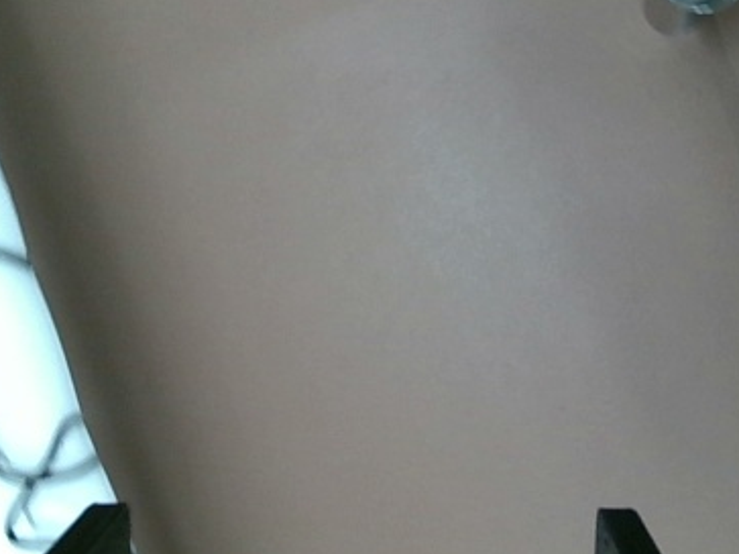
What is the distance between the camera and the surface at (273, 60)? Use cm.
Maybe 57.0 centimeters.

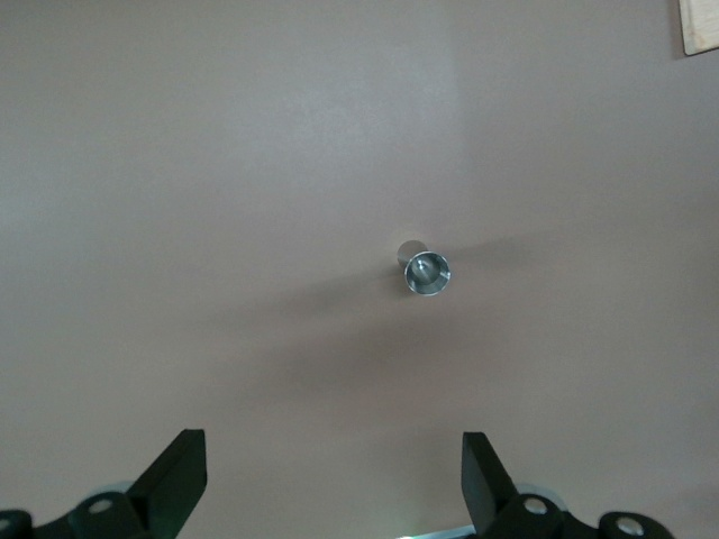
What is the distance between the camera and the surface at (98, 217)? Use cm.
Maybe 54.6 centimeters.

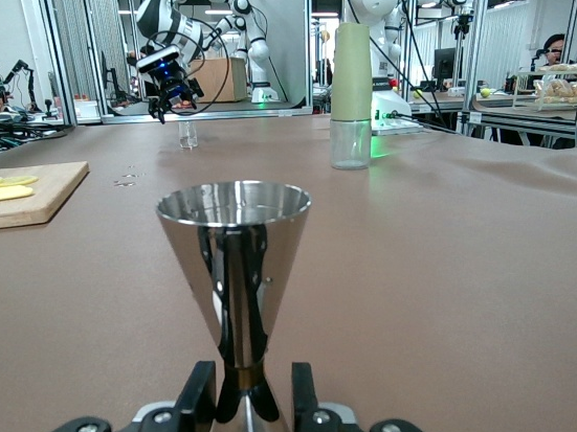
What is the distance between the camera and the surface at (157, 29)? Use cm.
Maybe 137.8 centimeters.

